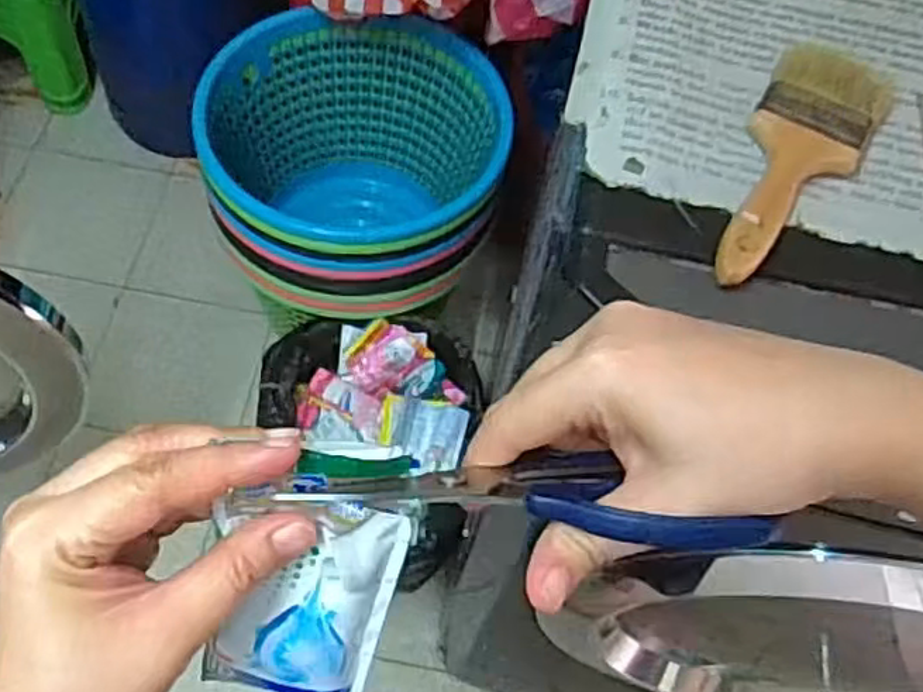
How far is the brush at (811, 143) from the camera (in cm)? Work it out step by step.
Edge pixels: (846, 55), (729, 288)
Real size across the view ≈ 16.8 cm
Size in the image = sqrt((846 - 729)^2 + (288 - 55)^2) = 261 px
Focal length ≈ 890 px
Depth = focal length * real size / size in the image = 890 * 16.8 / 261 = 57.3 cm
